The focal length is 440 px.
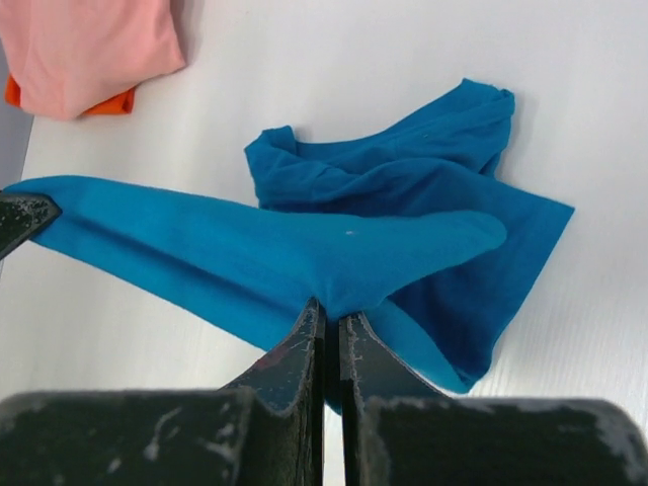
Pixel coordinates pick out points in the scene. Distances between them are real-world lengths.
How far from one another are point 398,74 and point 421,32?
35 mm

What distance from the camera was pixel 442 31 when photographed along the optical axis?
324mm

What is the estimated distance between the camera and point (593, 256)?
256mm

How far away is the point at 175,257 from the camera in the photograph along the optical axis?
0.648ft

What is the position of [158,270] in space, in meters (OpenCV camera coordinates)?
(-0.076, 0.013, 0.205)

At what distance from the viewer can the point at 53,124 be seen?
0.596 metres

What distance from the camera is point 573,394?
25.3 centimetres

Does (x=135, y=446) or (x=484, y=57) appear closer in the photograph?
(x=135, y=446)

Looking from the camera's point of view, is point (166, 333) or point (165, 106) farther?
point (165, 106)

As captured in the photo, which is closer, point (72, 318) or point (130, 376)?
point (130, 376)

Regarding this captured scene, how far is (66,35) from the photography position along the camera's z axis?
0.497 m

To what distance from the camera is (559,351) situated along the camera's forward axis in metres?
0.259

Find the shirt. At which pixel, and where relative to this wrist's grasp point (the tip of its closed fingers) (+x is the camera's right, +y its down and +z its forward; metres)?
(323, 243), offset (-0.004, -0.021, 0.007)

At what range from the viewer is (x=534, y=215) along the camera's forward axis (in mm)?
269

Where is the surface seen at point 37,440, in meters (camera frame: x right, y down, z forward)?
(-0.021, 0.015, 0.033)

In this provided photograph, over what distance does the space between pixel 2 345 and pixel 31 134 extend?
0.289m

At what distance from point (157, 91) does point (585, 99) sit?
420 mm

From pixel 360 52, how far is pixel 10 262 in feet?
1.814
